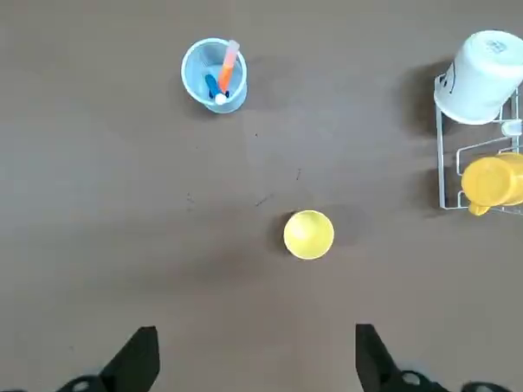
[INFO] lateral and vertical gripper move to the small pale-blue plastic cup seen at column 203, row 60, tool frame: Left: 10.3 cm; up: 23.4 cm.
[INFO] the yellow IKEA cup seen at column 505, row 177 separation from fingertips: 40.9 cm.
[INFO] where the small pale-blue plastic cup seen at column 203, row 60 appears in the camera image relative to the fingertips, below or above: Above.
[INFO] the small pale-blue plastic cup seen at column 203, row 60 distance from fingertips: 44.5 cm.
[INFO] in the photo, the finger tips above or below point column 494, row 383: Above.
